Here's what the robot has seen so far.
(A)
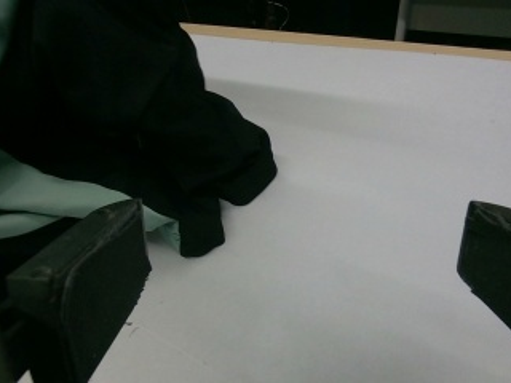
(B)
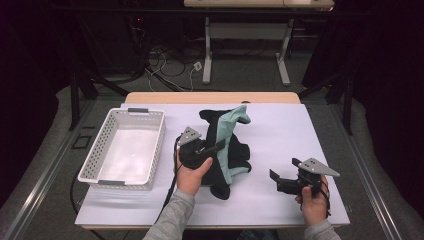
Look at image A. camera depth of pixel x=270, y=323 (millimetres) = 166
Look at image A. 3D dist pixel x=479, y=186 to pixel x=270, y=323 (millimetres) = 161
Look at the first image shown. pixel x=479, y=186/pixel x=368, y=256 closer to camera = pixel x=368, y=256
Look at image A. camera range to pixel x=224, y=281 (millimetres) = 187
